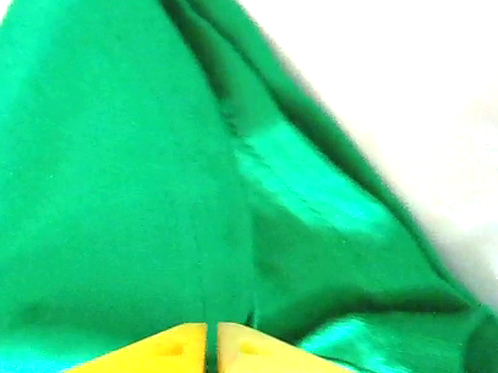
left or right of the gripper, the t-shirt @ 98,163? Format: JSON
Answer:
{"result": "left"}
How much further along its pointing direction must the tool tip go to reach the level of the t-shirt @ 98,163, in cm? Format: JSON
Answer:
{"result_cm": 5.3}
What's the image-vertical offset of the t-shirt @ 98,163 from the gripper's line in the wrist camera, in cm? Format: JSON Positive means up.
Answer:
{"up_cm": 1.5}
